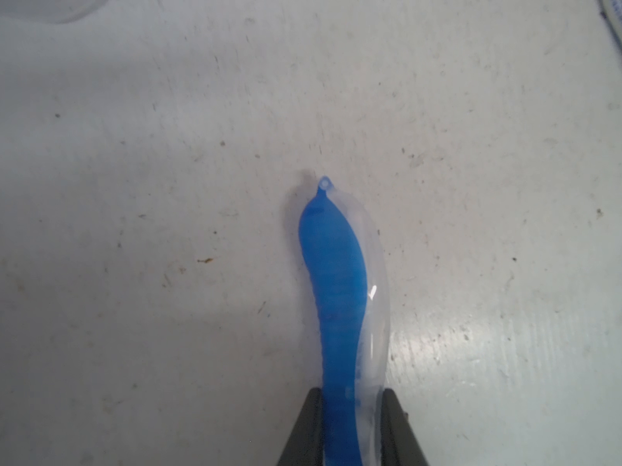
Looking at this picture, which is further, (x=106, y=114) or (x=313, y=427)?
(x=106, y=114)

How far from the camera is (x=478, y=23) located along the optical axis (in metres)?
0.101

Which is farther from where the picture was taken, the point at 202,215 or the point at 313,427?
the point at 202,215

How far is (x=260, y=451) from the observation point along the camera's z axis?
0.301 ft

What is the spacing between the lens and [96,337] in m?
0.095

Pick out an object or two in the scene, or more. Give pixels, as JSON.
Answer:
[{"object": "clear wrapper", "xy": [336, 282]}]

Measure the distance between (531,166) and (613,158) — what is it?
0.124ft

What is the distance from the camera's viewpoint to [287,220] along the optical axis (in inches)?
3.81

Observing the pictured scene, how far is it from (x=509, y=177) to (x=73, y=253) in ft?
0.524

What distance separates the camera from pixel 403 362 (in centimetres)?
9.3

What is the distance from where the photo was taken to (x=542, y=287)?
0.095m

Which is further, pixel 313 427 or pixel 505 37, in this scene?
pixel 505 37

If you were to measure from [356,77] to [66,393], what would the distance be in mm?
144

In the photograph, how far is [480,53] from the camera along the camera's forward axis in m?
0.100

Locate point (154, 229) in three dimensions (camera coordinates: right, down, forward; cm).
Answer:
(-5.3, 0.0, 9.7)

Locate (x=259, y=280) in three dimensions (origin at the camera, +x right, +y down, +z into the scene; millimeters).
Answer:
(-17, 17, 95)

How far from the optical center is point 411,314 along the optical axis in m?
0.094

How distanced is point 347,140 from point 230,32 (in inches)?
2.13
